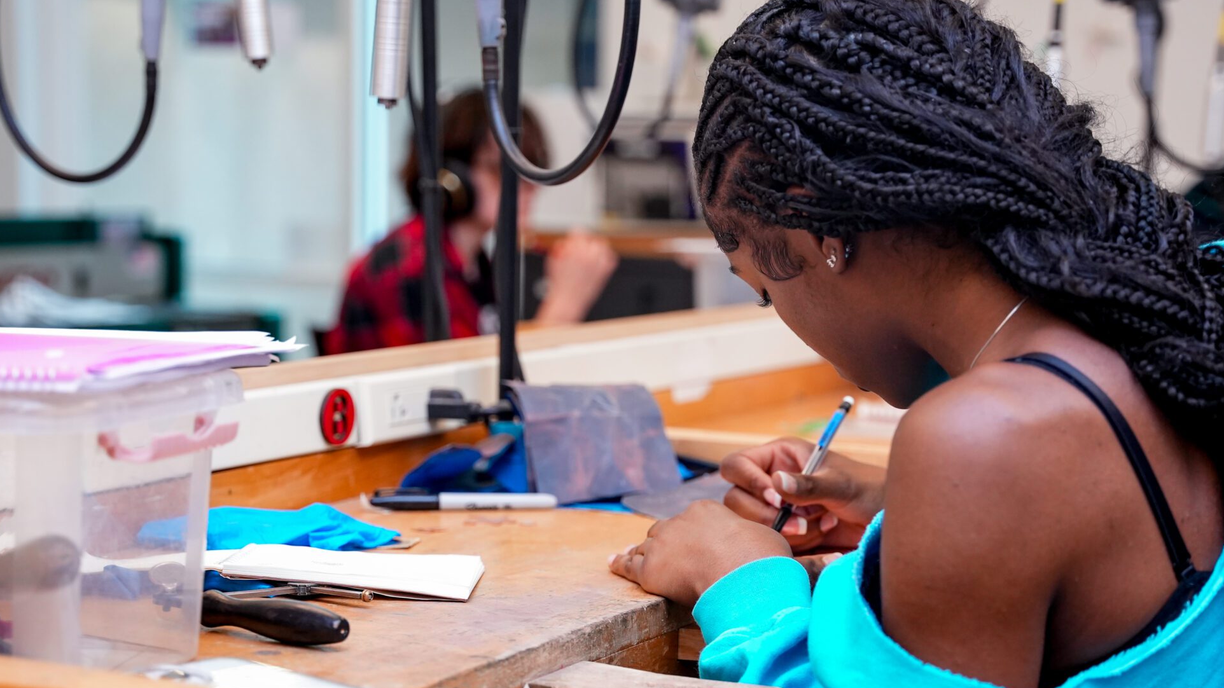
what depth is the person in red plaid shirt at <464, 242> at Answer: Approximately 4.09m.
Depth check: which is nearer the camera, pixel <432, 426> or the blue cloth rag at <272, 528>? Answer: The blue cloth rag at <272, 528>.
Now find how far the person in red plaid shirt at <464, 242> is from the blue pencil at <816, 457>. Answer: Approximately 2.12m.
